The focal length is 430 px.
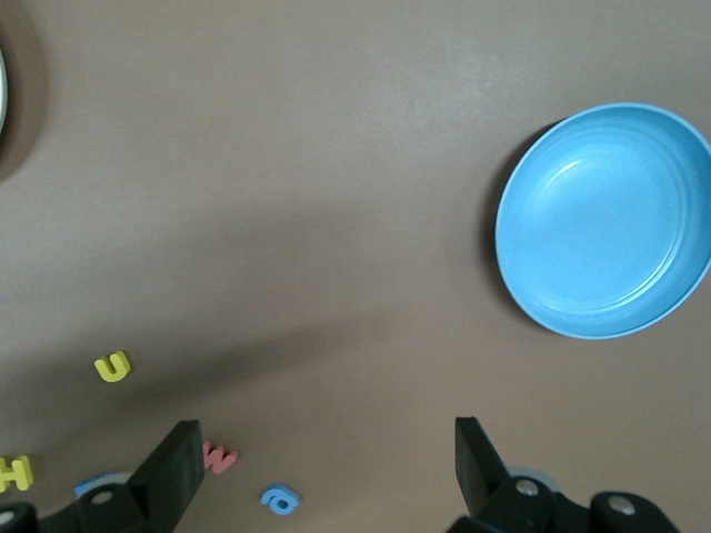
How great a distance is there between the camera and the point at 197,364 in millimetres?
387

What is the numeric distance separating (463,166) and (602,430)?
301 millimetres

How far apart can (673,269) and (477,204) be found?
0.187 m

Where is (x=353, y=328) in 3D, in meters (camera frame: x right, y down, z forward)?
(-0.004, 0.054, 0.388)

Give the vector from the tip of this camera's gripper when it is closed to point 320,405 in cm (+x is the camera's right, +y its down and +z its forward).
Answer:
(-2.4, 6.9, 23.9)

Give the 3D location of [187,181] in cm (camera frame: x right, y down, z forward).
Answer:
(-14.0, -7.2, 35.2)

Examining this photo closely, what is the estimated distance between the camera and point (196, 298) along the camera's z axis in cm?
37.4

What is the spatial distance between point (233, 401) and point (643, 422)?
0.404 metres

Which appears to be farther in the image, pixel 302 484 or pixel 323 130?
pixel 302 484

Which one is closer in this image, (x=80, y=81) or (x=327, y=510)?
(x=80, y=81)

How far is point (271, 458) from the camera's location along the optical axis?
0.411 m

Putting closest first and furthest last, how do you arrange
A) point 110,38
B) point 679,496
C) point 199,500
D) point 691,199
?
point 110,38 < point 691,199 < point 199,500 < point 679,496

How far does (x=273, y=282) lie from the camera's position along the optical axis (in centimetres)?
37.5

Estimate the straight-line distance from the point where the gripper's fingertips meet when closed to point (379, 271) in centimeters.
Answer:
22.3

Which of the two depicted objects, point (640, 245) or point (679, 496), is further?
point (679, 496)

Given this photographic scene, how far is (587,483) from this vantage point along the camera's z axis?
440 millimetres

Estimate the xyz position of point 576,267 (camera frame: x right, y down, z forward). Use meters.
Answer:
(0.194, -0.001, 0.380)

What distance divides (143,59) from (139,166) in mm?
82

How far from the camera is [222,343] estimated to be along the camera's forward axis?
384 mm

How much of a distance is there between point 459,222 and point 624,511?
29.6 cm

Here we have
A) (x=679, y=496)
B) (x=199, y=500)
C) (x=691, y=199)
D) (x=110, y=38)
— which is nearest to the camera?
(x=110, y=38)

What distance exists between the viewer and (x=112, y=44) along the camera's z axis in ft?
1.073

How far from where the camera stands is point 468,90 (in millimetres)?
349

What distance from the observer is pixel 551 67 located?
1.145 ft

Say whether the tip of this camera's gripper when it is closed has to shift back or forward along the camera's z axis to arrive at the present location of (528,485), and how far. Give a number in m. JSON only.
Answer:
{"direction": "back", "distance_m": 0.061}

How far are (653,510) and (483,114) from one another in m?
0.319

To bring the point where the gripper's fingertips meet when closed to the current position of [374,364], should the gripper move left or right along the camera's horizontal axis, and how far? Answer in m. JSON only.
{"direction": "right", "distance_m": 0.026}
